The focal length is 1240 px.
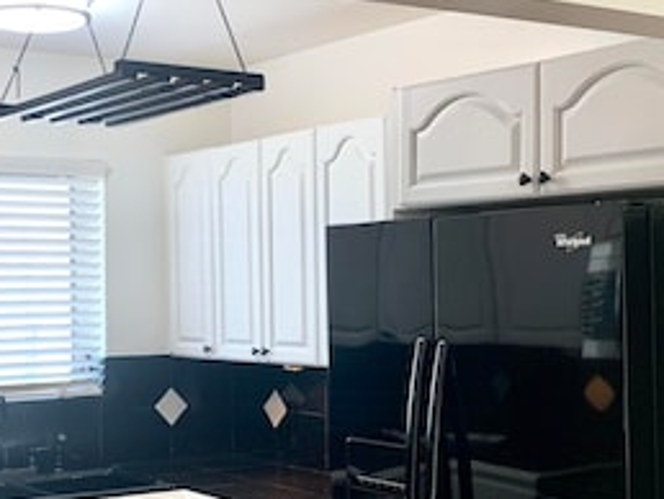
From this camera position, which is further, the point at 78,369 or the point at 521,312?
the point at 78,369

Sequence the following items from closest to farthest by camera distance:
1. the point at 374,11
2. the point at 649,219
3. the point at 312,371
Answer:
the point at 649,219
the point at 374,11
the point at 312,371

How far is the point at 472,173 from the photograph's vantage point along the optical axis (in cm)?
314

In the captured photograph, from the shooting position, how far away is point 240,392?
4833 millimetres

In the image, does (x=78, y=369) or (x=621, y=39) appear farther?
(x=78, y=369)

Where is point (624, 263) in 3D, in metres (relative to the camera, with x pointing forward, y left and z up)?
(2.36, -0.53, -0.03)

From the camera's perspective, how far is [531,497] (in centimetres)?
256

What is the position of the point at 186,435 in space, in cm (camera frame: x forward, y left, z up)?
(475, 56, -73)

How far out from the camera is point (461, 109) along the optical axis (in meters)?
3.18

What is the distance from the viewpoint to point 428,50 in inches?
157

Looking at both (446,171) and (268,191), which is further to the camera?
(268,191)

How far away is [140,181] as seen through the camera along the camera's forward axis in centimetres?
470

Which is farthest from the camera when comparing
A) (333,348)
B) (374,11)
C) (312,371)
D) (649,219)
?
(312,371)

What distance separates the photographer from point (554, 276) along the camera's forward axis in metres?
2.51

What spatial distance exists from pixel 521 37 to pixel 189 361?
1864mm

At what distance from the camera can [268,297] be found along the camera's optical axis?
4.12 m

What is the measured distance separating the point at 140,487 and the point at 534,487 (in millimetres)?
1926

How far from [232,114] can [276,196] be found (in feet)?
2.90

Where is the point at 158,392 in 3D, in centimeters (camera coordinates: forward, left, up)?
(469, 67, -55)

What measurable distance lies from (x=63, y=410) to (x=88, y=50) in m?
1.31

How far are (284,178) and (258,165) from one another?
17 cm

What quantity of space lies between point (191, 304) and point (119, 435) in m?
0.57

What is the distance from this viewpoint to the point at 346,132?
3800 millimetres
